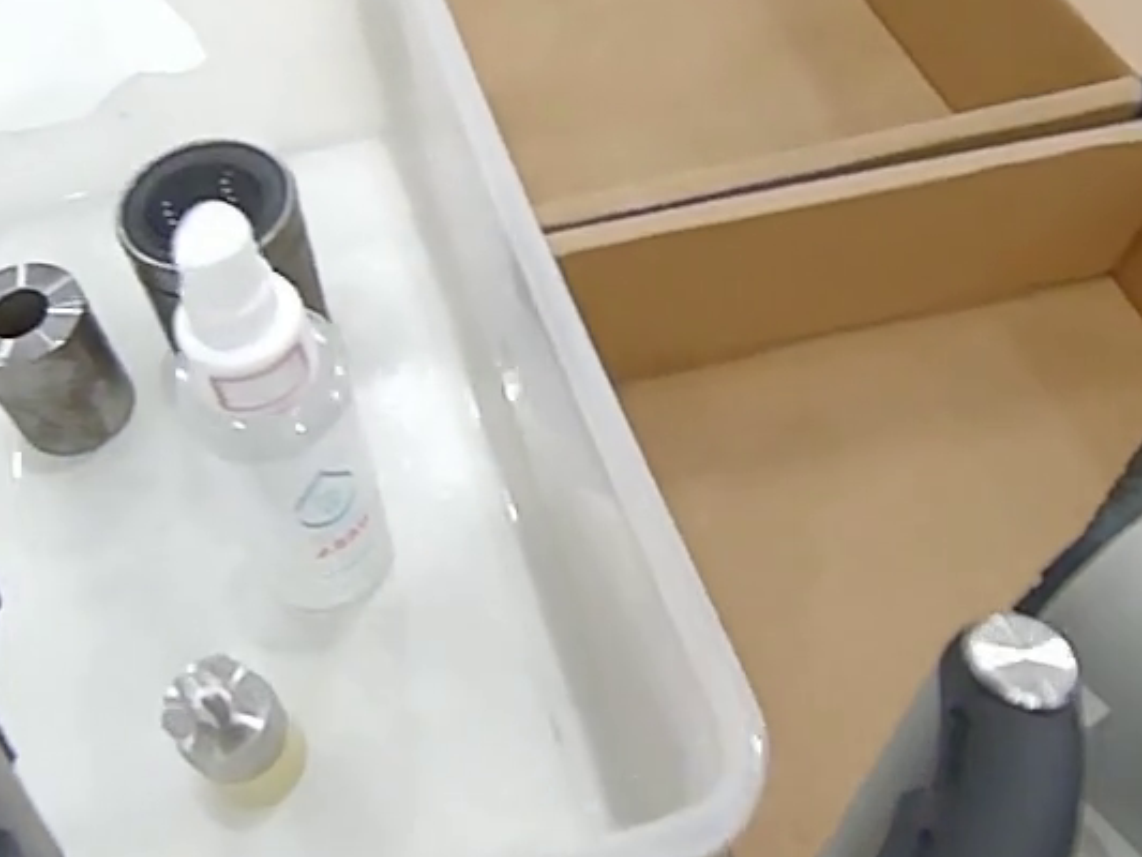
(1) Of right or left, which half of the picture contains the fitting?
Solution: left
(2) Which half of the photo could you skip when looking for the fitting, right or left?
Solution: right
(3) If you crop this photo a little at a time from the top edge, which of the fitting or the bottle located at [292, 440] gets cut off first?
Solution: the bottle
